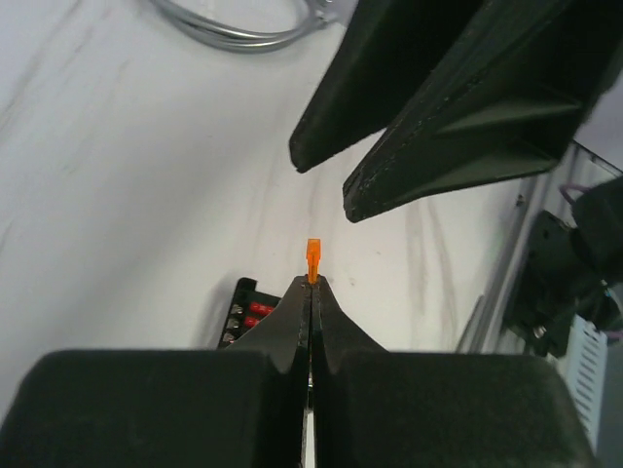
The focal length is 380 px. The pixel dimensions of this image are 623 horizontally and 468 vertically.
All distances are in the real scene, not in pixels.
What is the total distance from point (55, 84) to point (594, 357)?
64.7cm

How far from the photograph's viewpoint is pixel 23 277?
0.296 meters

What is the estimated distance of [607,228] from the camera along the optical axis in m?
0.352

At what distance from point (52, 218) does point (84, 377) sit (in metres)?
0.358

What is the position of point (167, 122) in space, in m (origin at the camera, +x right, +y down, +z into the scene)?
(-0.158, -0.124, 0.418)

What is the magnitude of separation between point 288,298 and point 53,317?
260mm

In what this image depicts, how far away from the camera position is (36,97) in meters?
0.386

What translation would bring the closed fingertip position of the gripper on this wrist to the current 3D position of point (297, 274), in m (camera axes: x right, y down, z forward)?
(-0.007, 0.019, 0.213)

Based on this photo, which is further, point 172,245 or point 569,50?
point 172,245

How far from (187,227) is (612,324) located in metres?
0.484

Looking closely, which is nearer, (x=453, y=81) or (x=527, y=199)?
(x=453, y=81)

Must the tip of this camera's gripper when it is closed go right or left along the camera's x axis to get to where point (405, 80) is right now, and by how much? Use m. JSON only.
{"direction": "right", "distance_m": 0.043}

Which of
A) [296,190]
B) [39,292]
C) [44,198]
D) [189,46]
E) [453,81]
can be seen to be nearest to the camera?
[453,81]

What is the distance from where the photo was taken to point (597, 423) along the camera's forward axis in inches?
14.50

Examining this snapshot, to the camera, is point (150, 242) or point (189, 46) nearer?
point (150, 242)

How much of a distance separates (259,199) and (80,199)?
0.165 m

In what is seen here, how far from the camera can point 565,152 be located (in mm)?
129

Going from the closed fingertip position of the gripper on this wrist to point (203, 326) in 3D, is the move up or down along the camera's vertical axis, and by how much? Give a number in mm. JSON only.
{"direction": "down", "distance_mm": 57}

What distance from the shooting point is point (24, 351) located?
27.1 cm

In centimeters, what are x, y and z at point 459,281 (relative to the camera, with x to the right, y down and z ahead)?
(16.1, 5.0, 41.3)

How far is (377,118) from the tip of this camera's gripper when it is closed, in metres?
0.073

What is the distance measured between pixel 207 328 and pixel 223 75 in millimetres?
328

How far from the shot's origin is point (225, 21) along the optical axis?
0.549 m

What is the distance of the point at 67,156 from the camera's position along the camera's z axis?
361mm

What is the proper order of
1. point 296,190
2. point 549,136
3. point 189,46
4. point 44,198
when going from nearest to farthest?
point 549,136 < point 44,198 < point 296,190 < point 189,46

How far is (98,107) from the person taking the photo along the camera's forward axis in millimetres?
402

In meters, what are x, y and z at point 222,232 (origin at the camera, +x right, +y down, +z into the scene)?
(-0.085, -0.003, 0.364)
